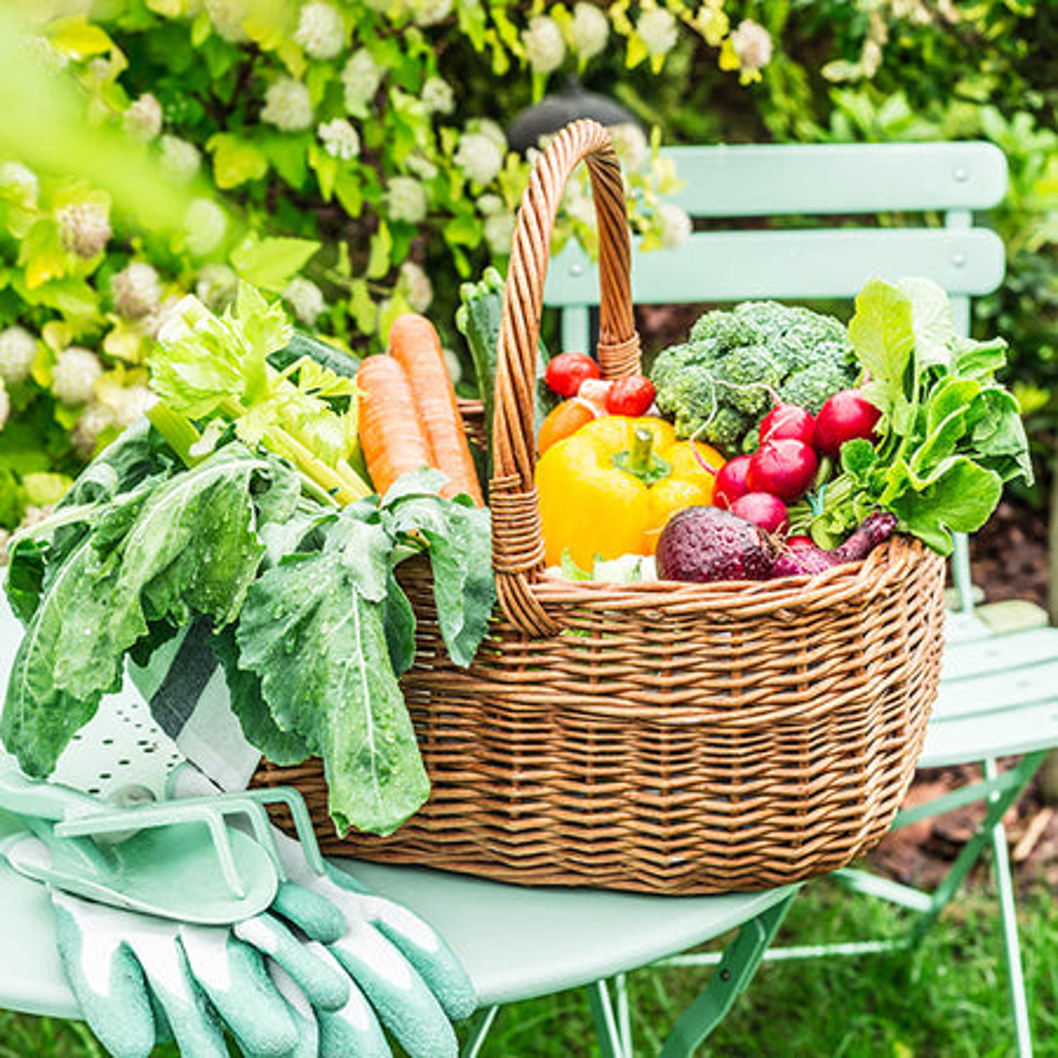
<question>The green leafy vegetable seen at x=337, y=673 and the broccoli floret seen at x=751, y=370: which one is nearer to the camera?</question>
<answer>green leafy vegetable</answer>
<question>how far away is the surface at x=525, y=598 from the wicker basket seen at x=652, y=673
Answer in cm.</question>
<answer>7.4</answer>
<question>Guess how far the leafy greens bunch seen at x=922, y=424 is from the lens. Answer in cm.</question>
<answer>110.9</answer>
<question>how far away is the wicker basket from the camera in this shot
Answer in cm.</question>
<answer>106.3</answer>
<question>i need the depth for the carrot seen at x=436, y=403
Answer in cm.</question>
<answer>130.4</answer>
<question>Which of the surface at x=499, y=539 or the surface at x=50, y=118 is the shorter distance from the camera?</question>
<answer>surface at x=499, y=539</answer>
<question>From the camera, how far is the surface at x=525, y=598? Answer in cm.</question>
<answer>104.5</answer>
<question>Can you tell how far the surface at x=327, y=153 is from the camera? Answer in cm.</question>
<answer>174.9</answer>
